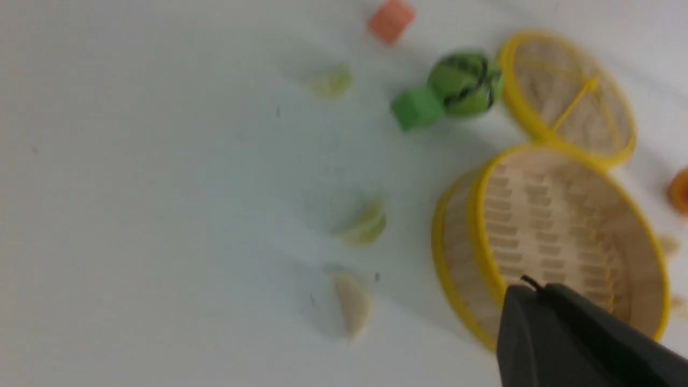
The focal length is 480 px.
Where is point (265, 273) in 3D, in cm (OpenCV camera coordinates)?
(-5.4, 4.9, 32.2)

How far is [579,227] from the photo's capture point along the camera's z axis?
0.407 metres

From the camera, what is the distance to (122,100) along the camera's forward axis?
323mm

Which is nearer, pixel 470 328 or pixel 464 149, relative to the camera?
pixel 470 328

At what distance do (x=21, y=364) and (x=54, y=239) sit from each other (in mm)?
68

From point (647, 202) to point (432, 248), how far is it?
11.11 inches

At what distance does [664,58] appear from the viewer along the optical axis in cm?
61.2

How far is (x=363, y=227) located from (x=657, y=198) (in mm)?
356

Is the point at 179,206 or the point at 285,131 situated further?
the point at 285,131

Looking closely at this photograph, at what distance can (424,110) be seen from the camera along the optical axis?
39.5 centimetres

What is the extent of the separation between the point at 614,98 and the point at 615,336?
0.478m

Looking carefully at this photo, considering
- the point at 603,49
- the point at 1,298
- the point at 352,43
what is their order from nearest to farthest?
1. the point at 1,298
2. the point at 352,43
3. the point at 603,49

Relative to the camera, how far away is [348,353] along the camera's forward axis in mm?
328

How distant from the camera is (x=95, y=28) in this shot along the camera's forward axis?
0.334 meters

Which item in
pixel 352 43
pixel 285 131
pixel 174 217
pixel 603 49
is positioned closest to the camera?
pixel 174 217

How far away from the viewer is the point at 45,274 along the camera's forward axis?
27.1 centimetres

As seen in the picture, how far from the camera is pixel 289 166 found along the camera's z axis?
1.167 feet

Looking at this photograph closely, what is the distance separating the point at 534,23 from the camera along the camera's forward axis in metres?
0.519

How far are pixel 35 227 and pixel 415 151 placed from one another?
275mm

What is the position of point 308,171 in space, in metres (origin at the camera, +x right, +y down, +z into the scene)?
(-0.029, -0.021, 0.361)

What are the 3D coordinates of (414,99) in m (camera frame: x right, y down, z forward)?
(0.054, -0.081, 0.394)

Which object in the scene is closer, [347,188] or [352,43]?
[347,188]
